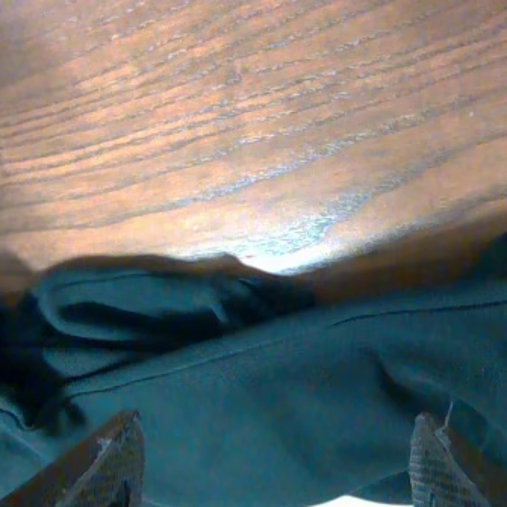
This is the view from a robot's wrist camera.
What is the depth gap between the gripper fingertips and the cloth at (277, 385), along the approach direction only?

Approximately 127 mm

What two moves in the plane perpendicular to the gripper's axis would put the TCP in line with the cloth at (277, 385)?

1 mm to the left, 83 mm down

